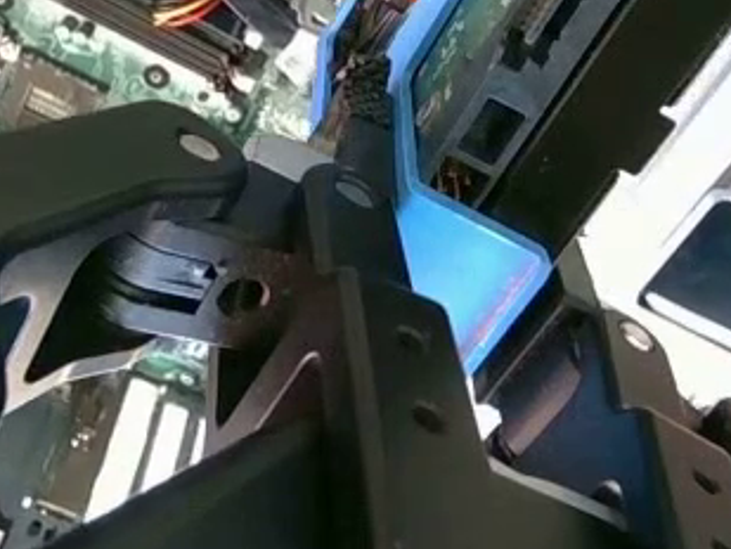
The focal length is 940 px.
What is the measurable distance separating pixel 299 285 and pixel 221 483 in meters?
0.035

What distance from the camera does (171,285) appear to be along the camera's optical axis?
0.106m

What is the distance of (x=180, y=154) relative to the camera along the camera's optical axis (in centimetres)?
10.5

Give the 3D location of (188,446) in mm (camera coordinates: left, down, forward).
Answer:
(94, 91, 504)

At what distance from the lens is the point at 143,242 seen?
102 millimetres

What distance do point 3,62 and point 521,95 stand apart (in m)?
0.361

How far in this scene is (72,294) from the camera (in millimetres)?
105

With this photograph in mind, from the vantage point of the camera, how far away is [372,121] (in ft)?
0.485

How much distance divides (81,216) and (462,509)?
0.045m

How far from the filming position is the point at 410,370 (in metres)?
0.086

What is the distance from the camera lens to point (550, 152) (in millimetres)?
126

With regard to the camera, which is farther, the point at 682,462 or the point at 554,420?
the point at 554,420

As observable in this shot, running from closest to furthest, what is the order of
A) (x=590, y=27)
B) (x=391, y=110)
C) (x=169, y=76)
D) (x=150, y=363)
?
(x=590, y=27) → (x=391, y=110) → (x=169, y=76) → (x=150, y=363)

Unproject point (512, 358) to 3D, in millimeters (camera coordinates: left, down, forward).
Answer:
(-21, 12, 135)

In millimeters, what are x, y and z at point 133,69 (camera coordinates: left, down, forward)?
(106, -94, 429)

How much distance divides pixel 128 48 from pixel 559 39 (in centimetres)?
33.8

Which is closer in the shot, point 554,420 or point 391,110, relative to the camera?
point 554,420

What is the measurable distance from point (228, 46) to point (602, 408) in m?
0.335

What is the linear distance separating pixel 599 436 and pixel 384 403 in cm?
3.7

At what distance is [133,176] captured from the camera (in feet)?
0.320

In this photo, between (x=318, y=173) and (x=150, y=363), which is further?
(x=150, y=363)

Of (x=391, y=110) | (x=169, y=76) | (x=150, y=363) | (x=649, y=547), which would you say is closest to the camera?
(x=649, y=547)

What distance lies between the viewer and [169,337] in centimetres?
10.9
